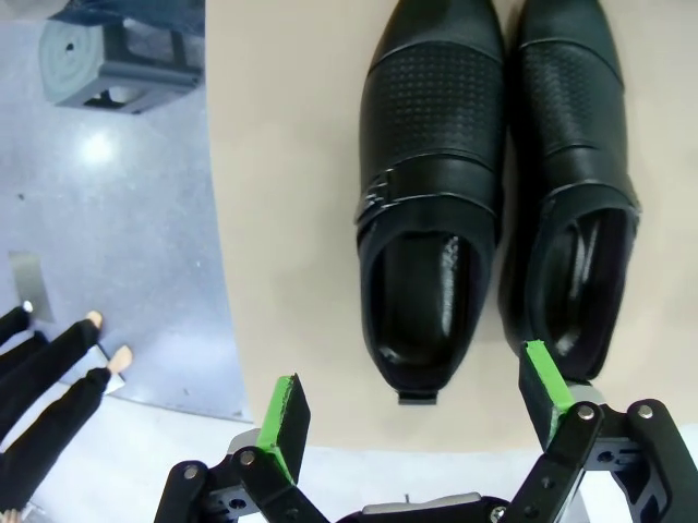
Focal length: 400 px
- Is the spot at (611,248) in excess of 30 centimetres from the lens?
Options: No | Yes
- No
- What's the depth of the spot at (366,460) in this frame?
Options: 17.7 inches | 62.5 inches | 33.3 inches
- 62.5 inches
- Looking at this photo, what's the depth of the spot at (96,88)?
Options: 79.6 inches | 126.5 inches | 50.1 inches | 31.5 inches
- 31.5 inches
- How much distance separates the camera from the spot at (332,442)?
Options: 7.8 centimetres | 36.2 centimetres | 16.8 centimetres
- 36.2 centimetres
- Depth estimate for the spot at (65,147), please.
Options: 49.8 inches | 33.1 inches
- 49.8 inches
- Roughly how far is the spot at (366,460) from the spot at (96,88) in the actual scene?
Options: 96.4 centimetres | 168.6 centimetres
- 168.6 centimetres
